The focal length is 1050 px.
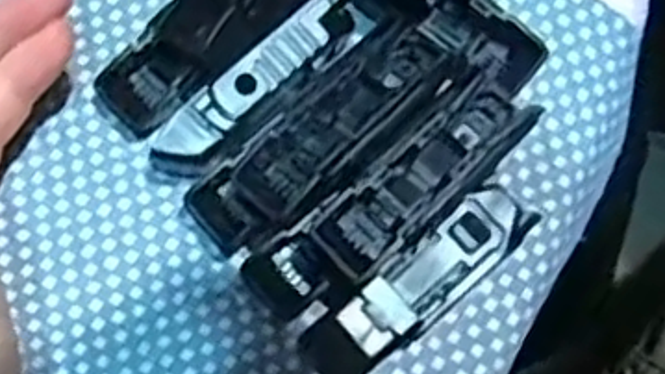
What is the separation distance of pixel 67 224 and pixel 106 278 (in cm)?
1.8

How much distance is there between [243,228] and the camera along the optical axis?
0.275 metres

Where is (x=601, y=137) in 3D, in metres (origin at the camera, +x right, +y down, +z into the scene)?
(0.073, -0.013, 0.289)

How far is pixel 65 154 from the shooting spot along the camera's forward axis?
0.918 ft

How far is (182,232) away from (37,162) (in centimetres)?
4.4

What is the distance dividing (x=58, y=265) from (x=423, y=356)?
98 millimetres

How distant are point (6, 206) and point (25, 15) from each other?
0.053 meters

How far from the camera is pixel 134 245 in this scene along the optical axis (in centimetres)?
27.6

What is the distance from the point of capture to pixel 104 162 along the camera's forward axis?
280mm

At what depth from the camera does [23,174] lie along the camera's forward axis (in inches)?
10.94

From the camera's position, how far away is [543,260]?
0.281 meters

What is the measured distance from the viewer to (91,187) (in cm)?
27.8

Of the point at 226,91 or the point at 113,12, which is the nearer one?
the point at 226,91

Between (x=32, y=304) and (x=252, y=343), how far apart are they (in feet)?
0.192

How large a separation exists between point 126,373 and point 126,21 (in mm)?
96

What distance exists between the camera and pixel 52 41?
10.11 inches

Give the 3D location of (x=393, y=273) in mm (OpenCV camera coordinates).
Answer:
(15, 21, 265)

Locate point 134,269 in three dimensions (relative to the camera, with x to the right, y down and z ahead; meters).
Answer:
(-0.052, 0.022, 0.275)

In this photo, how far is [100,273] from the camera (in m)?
0.274
